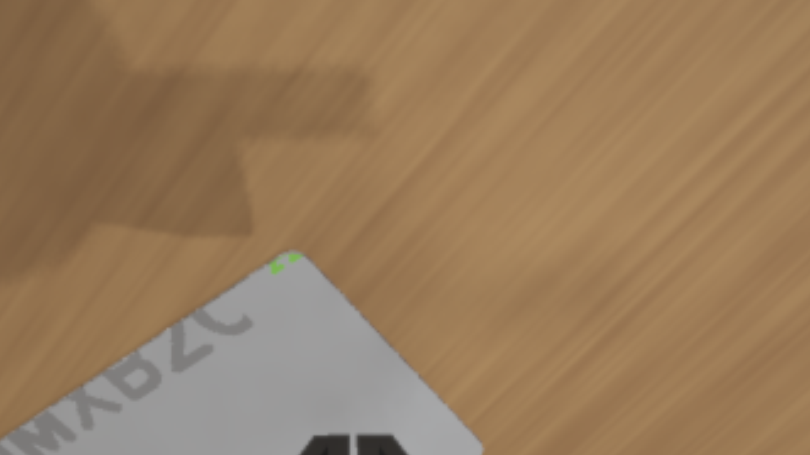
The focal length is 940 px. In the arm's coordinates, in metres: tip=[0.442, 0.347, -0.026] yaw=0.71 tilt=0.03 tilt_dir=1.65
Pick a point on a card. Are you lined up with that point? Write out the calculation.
Card: at (209, 421)
Spot straight below the gripper: (347, 278)
Offset right in the picture ≈ -0.023 m
Offset up in the picture ≈ -0.029 m
Picture right, in the arm's axes = (cos(yaw), sin(yaw)) = (cos(0.71), sin(0.71)) = (0.758, 0.652)
Picture up, in the arm's axes = (-sin(yaw), cos(yaw)) = (-0.652, 0.758)
Move = offset right * picture right + offset up * picture up = -0.023 * (0.758, 0.652) + (-0.029) * (-0.652, 0.758) = (0.001, -0.037) m
Goal = tip + move = (0.442, 0.347) + (0.001, -0.037) = (0.443, 0.310) m
Length of the move = sqrt(0.001^2 + (-0.037)^2) = 0.037 m
Lined up (within 0.02 m)? 0.037 >= 0.02, so no
